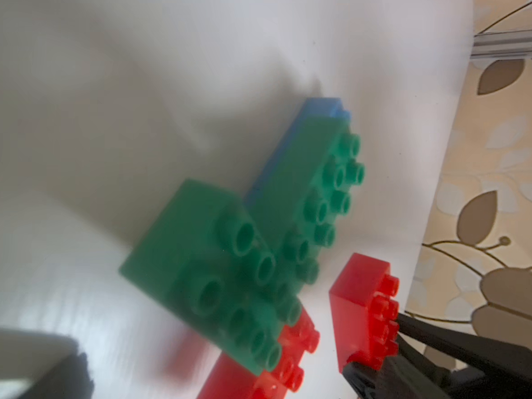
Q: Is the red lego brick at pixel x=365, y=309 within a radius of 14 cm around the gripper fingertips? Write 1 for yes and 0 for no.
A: 1
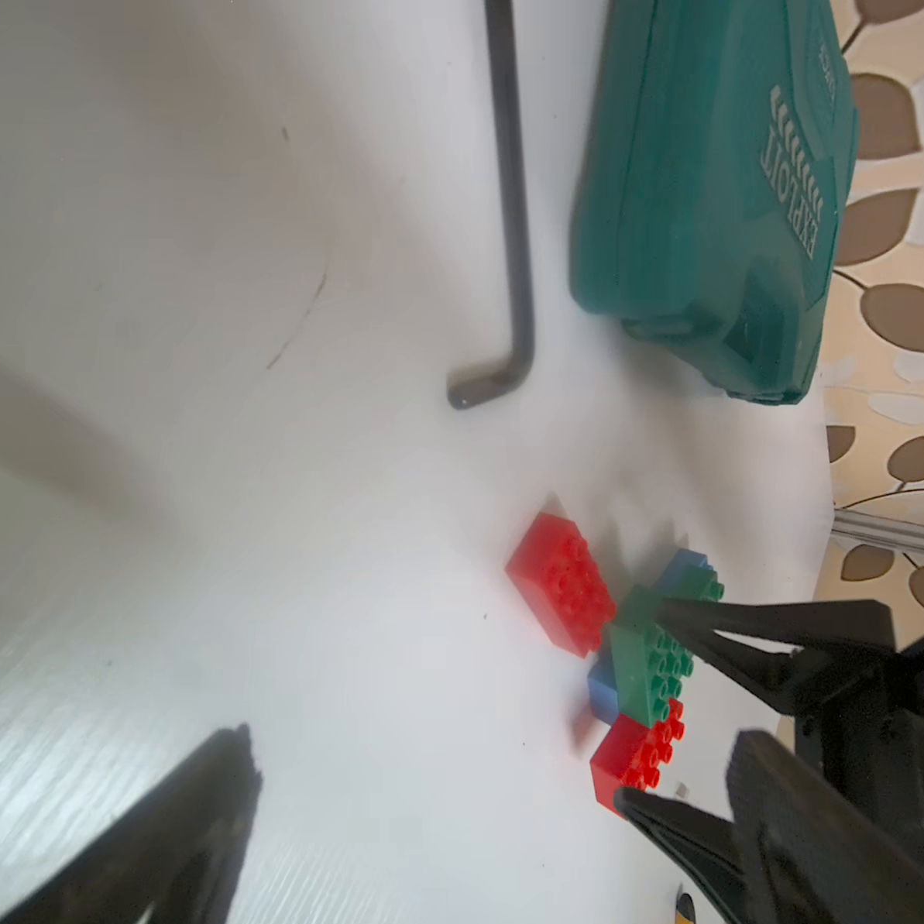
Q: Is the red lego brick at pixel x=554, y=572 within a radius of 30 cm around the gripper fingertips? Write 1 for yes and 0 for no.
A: 1
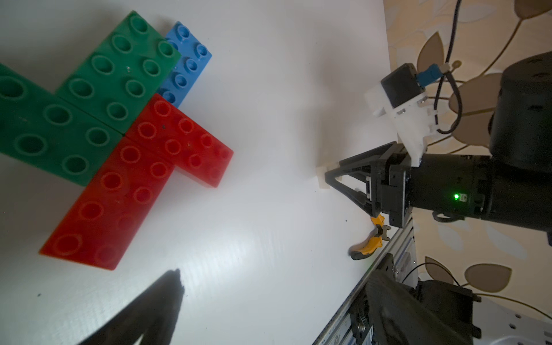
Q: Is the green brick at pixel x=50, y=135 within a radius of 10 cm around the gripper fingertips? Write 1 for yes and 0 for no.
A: 0
